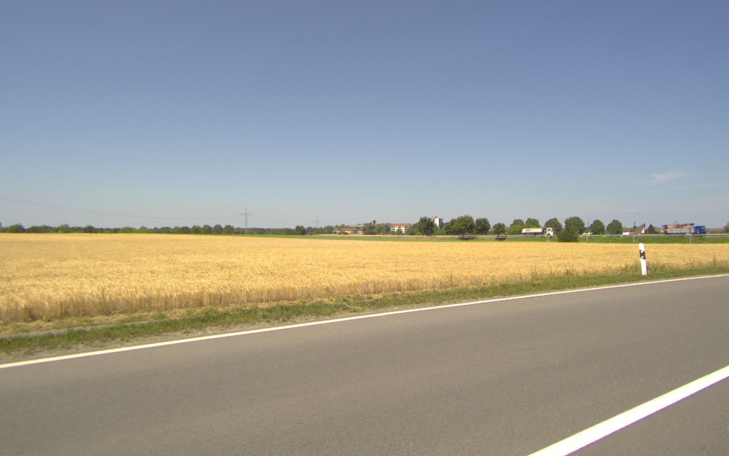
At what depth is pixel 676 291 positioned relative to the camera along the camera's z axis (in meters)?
9.45

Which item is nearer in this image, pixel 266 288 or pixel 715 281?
pixel 715 281

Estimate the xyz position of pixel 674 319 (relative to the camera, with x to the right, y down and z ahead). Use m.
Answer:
(4.68, 1.33, 6.72)

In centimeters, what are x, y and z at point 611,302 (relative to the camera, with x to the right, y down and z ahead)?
(458, 132, 818)

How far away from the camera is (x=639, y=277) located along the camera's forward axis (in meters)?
11.9

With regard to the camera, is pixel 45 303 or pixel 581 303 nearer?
pixel 581 303

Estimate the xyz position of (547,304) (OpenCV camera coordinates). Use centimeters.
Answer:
(326, 131, 782)

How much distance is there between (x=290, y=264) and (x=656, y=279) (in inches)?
564

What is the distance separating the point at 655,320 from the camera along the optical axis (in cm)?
671

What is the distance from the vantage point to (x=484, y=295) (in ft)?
28.1

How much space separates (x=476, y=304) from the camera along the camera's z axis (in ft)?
25.3

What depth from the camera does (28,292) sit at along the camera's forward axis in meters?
10.7

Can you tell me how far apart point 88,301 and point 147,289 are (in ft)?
4.83

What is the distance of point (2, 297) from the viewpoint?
1021 cm

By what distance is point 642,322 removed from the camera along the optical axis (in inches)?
257

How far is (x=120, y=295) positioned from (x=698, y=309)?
13166mm

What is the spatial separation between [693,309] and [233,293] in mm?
11605

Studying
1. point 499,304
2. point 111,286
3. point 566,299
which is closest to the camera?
point 499,304

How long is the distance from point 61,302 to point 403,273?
11.6 metres

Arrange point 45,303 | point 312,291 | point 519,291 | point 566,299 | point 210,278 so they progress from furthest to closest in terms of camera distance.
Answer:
point 312,291 > point 210,278 > point 45,303 > point 519,291 > point 566,299

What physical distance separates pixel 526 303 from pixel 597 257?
2170 cm

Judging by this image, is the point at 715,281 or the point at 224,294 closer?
the point at 715,281

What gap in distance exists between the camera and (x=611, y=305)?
25.6 feet
